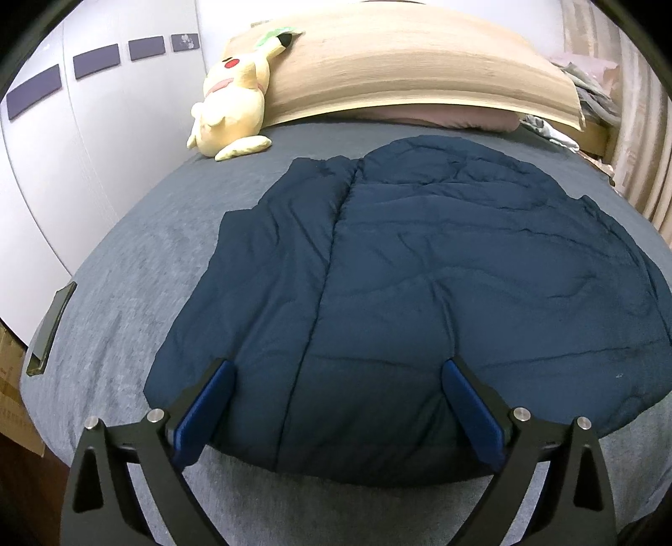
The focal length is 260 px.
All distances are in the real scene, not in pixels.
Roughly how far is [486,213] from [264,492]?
0.763 ft

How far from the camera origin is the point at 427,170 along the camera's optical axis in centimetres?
22.5

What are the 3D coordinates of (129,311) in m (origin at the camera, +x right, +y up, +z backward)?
(-0.205, -0.023, -0.194)

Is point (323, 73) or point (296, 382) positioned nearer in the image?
point (296, 382)

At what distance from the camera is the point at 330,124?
57.0 centimetres

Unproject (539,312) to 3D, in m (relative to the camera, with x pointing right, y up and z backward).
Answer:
(0.114, -0.014, -0.110)

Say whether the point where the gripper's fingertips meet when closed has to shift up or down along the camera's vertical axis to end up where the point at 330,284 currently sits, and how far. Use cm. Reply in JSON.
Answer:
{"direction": "up", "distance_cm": 3.6}

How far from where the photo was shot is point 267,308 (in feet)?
0.422

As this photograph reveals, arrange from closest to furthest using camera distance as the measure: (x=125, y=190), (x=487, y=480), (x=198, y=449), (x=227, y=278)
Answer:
1. (x=198, y=449)
2. (x=487, y=480)
3. (x=227, y=278)
4. (x=125, y=190)

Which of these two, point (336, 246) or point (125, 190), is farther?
point (125, 190)

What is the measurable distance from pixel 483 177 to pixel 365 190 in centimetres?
12.6

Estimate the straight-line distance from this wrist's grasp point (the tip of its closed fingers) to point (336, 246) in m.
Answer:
0.066

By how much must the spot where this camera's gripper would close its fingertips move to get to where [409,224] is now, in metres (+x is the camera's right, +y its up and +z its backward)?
(0.050, 0.077, -0.035)

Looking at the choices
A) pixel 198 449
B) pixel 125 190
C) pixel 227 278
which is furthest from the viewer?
pixel 125 190

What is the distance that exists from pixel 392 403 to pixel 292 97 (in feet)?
2.343

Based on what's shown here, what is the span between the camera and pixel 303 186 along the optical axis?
0.696 ft

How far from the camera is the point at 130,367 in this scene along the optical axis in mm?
154

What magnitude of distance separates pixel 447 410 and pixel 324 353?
0.195 feet

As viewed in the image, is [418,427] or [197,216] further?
[197,216]

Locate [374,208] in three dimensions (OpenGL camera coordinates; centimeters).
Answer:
(2.8, 5.8, -18.1)

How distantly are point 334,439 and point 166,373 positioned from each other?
0.089 m

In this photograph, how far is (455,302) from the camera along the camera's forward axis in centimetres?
12.1

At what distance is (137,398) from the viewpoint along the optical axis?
5.36 inches

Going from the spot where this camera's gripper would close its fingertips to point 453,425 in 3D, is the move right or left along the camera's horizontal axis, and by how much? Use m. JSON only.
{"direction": "right", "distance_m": 0.048}

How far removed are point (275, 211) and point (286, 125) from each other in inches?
22.75

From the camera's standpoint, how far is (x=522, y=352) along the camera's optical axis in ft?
0.322

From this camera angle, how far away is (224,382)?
3.68 inches
